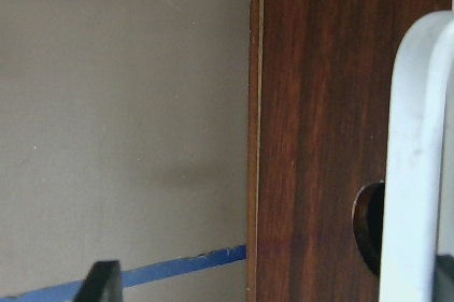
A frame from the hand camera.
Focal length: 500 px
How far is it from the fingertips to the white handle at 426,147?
About 65 millimeters.
